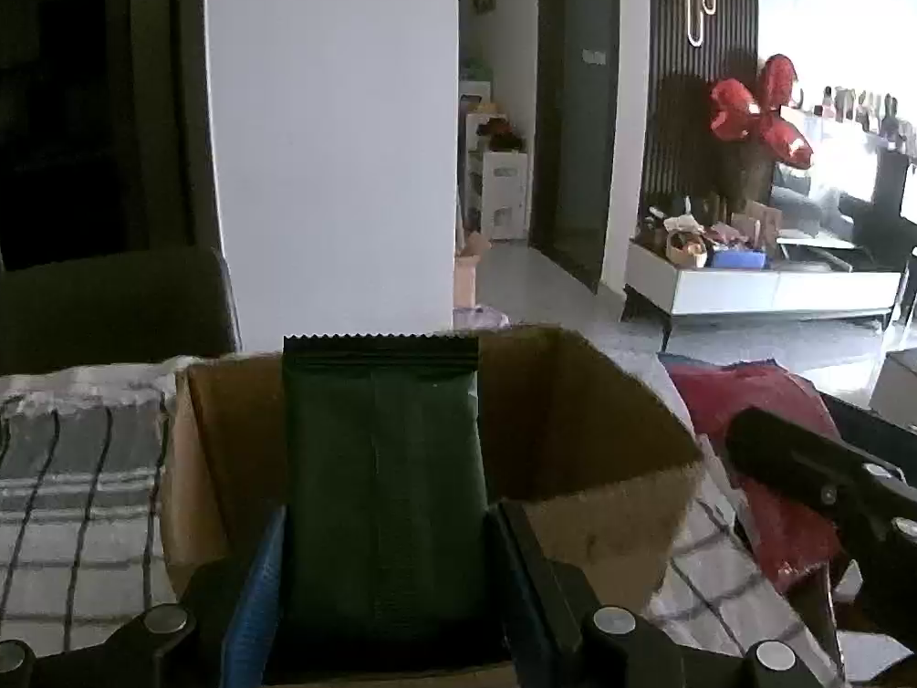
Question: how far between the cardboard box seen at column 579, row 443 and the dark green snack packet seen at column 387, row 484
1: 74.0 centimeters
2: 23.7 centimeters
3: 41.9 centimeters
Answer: 2

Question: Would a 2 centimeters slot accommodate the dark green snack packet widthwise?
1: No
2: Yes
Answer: 1

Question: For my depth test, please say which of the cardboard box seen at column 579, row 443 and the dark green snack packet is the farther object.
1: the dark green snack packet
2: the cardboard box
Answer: 2

